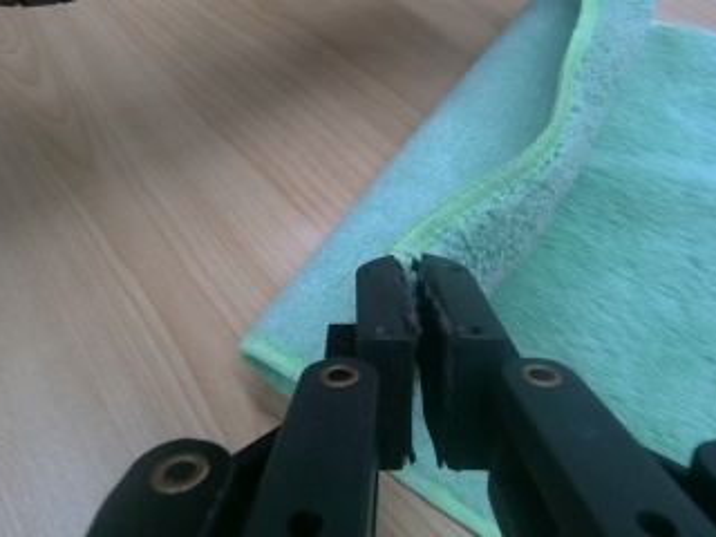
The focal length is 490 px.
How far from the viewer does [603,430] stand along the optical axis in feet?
0.190

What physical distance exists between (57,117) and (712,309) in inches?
11.56

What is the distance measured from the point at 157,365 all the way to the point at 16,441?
0.160 feet

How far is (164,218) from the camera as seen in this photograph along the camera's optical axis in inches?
7.95

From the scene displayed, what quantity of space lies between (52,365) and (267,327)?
0.079 m

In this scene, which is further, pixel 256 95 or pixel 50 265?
pixel 256 95

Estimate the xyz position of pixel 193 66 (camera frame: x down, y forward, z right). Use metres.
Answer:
(-0.105, 0.252, -0.085)

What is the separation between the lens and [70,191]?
214 millimetres

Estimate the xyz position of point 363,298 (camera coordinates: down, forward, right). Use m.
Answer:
(0.005, 0.088, 0.001)

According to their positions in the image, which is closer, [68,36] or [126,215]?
[126,215]

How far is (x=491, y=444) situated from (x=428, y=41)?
22.3 cm

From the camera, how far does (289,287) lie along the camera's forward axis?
0.173m

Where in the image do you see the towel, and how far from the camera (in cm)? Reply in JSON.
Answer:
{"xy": [679, 202], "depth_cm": 18.4}

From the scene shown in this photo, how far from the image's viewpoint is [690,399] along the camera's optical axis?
0.484 ft

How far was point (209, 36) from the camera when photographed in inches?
10.39

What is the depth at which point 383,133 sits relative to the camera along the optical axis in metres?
0.216

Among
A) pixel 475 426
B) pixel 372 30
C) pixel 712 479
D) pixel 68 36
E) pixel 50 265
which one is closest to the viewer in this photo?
pixel 712 479

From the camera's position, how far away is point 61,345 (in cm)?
17.6
